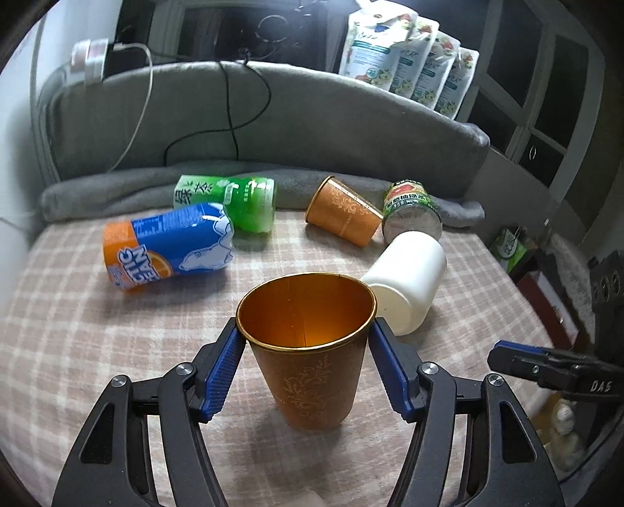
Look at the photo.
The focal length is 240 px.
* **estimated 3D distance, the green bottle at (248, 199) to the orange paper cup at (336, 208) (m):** 0.102
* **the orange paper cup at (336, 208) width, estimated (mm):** 57
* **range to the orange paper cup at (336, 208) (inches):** 10.8
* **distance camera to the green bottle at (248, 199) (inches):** 9.6
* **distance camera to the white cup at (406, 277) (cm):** 18.5
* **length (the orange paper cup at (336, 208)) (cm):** 8.3
